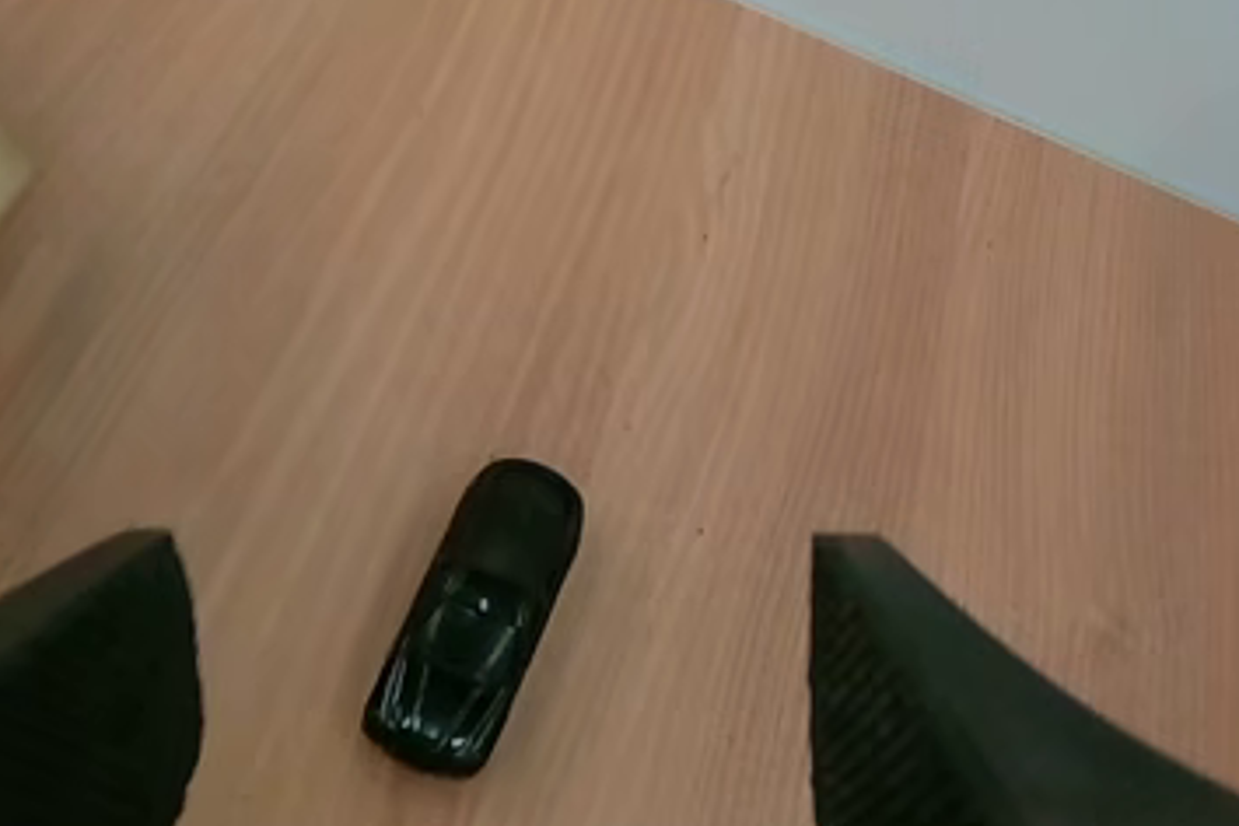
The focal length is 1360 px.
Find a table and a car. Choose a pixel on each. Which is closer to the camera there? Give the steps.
Table: pixel (999, 421), depth ≈ 37.6 cm
Car: pixel (477, 666), depth ≈ 27.4 cm
Compare the depths: 27.4 < 37.6
Closer to the camera: car
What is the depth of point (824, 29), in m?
0.443
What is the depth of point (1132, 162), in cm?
45.1
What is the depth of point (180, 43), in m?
0.362
